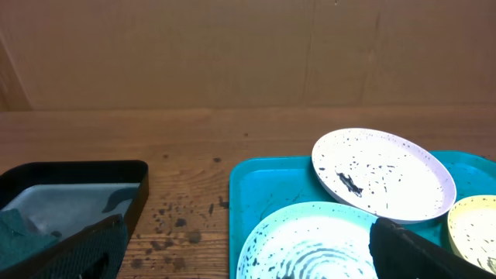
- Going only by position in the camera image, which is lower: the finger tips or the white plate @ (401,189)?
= the finger tips
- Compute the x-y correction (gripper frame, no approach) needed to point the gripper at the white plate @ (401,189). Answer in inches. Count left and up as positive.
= (-8.3, -5.5)
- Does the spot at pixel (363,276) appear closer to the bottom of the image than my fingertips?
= yes
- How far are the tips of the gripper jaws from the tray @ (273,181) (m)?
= 0.277
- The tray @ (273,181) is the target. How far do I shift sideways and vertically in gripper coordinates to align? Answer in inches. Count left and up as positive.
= (-1.4, -5.7)
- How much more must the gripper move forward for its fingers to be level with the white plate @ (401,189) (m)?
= 0.207
